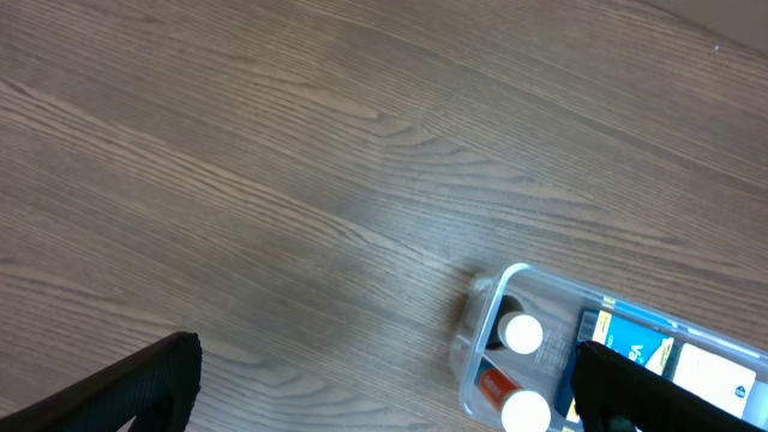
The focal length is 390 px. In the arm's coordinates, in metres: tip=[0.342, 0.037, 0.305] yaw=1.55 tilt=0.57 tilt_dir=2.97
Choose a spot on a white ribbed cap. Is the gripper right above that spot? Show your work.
White ribbed cap: at (526, 413)
Going straight down, the gripper lands at: (355, 281)
Gap right in the image ~ 0.117 m
Gap up in the image ~ -0.083 m
Image right, in the arm's axes = (cos(yaw), sin(yaw)) = (cos(1.55), sin(1.55)) = (0.021, 1.000)
Image up, in the arm's axes = (-sin(yaw), cos(yaw)) = (-1.000, 0.021)
Move = gap right * image right + gap up * image up = 0.117 * (0.021, 1.000) + (-0.083) * (-1.000, 0.021) = (0.085, 0.115) m
New position = tip + move = (0.342, 0.037) + (0.085, 0.115) = (0.427, 0.152) m
Distance to move = sqrt(0.085**2 + 0.115**2) = 0.143 m
Lined up (within 0.02 m)? 0.143 >= 0.02, so no
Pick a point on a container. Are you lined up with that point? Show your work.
Container: at (558, 300)
Going straight down, the gripper lands at: (355, 281)
Gap right in the image ~ 0.219 m
Gap up in the image ~ -0.019 m
Image right, in the arm's axes = (cos(yaw), sin(yaw)) = (cos(1.55), sin(1.55)) = (0.021, 1.000)
Image up, in the arm's axes = (-sin(yaw), cos(yaw)) = (-1.000, 0.021)
Move = gap right * image right + gap up * image up = 0.219 * (0.021, 1.000) + (-0.019) * (-1.000, 0.021) = (0.024, 0.219) m
New position = tip + move = (0.342, 0.037) + (0.024, 0.219) = (0.366, 0.256) m
Distance to move = sqrt(0.024**2 + 0.219**2) = 0.220 m
Lined up (within 0.02 m)? 0.220 >= 0.02, so no
